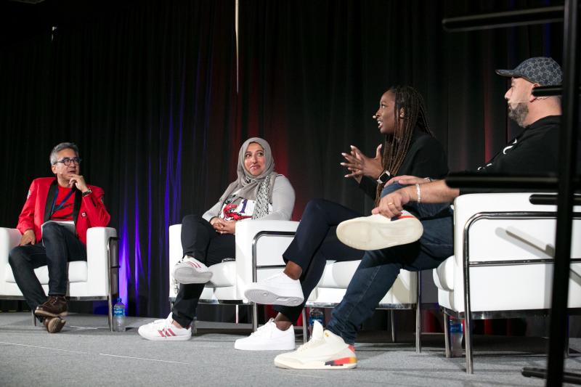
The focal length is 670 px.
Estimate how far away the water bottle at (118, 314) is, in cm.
416.8
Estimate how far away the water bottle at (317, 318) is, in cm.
382.0
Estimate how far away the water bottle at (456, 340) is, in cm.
268.4
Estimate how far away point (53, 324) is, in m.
3.750
